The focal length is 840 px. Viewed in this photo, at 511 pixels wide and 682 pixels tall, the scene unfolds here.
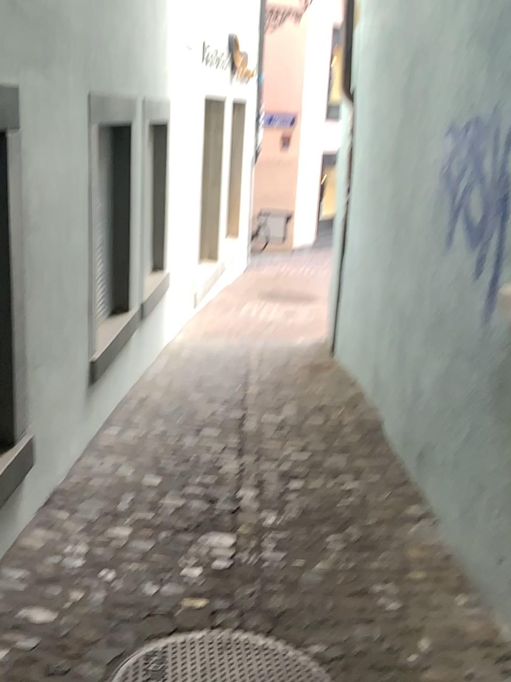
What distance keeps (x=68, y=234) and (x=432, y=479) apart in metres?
2.00

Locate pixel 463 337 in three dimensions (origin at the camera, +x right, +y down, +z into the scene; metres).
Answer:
(0.86, -0.01, 3.51)

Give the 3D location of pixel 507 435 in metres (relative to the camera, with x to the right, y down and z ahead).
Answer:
(0.87, 0.33, 2.93)

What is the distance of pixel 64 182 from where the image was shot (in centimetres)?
375

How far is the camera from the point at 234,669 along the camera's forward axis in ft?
8.51

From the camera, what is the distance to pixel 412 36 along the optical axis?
452 cm

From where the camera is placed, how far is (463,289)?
3536 millimetres

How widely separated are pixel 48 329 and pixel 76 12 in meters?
1.51

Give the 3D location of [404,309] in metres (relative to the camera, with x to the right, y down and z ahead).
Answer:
(0.81, -0.17, 4.60)

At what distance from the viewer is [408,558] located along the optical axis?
3.39 meters

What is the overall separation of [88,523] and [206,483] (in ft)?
2.38

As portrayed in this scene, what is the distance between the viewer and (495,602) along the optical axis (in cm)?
289

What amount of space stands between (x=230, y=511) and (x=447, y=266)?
1471 millimetres

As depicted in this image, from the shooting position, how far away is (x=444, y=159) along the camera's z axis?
391cm

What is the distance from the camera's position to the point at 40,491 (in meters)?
3.76

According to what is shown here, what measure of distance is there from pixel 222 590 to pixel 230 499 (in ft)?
2.76

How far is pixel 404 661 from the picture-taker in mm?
2721
